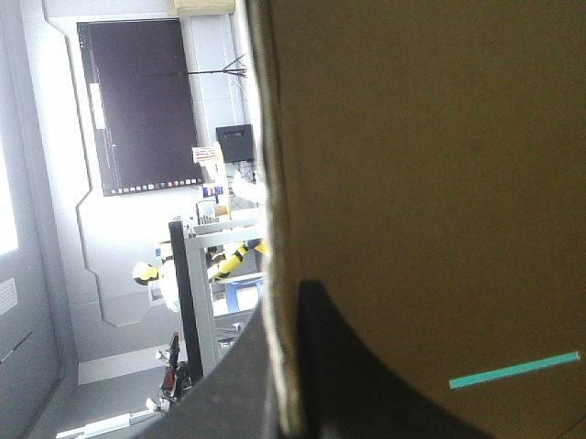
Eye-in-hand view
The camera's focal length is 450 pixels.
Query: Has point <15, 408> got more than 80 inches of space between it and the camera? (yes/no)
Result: yes
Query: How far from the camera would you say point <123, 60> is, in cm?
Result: 455.0 centimetres
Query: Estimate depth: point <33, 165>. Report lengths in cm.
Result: 442.2 centimetres
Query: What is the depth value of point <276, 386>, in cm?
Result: 7.2 centimetres
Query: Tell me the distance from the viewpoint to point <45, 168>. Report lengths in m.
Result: 4.499 metres
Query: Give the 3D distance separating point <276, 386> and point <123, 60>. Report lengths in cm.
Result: 497.2 centimetres
